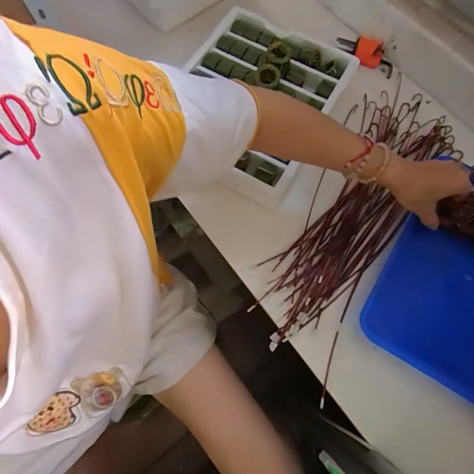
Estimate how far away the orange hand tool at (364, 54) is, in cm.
59.2
